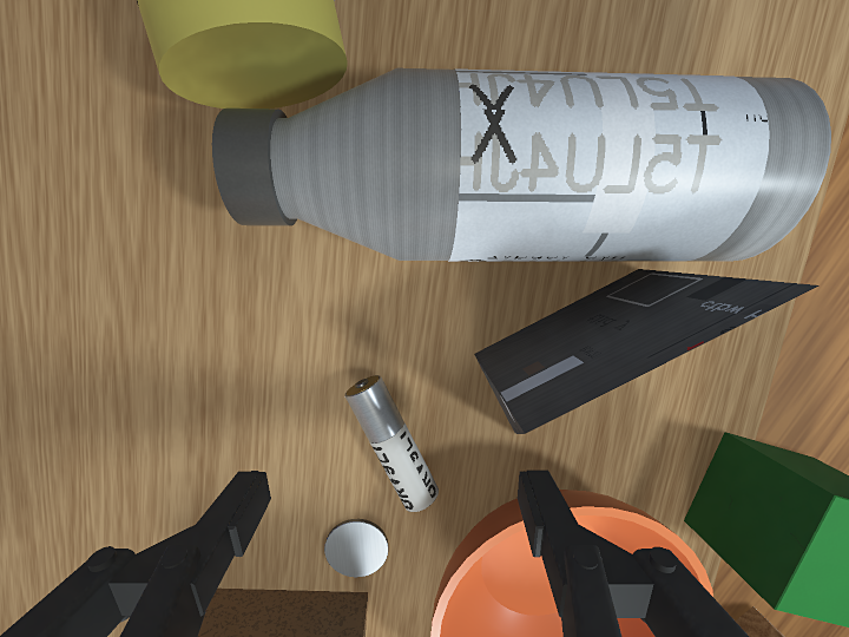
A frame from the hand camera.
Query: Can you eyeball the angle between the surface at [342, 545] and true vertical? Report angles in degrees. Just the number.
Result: 90
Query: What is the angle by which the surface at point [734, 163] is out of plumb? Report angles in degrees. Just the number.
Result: 87
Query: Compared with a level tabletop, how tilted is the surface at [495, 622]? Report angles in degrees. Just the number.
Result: 37
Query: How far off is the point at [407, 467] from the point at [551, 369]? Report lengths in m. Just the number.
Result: 0.07
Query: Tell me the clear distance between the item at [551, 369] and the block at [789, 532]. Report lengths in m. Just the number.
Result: 0.04
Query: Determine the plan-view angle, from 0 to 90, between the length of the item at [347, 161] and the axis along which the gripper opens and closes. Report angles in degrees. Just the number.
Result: 1
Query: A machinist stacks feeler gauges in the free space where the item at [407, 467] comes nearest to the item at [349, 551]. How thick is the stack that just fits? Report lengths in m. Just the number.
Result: 0.02
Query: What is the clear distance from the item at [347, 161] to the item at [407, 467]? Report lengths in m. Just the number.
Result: 0.04
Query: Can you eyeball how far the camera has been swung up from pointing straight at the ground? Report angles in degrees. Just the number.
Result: 11
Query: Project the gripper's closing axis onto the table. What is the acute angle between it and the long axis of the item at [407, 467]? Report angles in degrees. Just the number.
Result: 66
